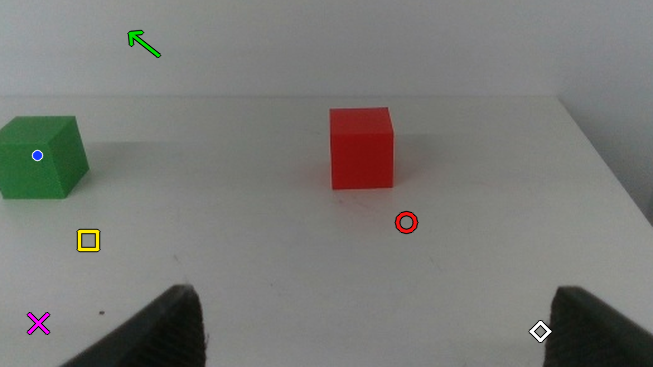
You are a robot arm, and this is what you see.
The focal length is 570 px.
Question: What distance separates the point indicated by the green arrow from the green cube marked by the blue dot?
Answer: around 0.233 metres

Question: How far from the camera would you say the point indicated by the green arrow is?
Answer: around 0.634 metres

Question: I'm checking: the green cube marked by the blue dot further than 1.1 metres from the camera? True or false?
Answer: false

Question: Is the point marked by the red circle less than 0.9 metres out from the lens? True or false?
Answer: true

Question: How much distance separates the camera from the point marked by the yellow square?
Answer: around 0.418 metres

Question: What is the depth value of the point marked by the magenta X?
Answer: around 0.349 metres

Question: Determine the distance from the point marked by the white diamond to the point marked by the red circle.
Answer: around 0.130 metres

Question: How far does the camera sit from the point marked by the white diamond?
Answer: around 0.333 metres

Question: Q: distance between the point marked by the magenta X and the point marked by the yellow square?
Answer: around 0.081 metres

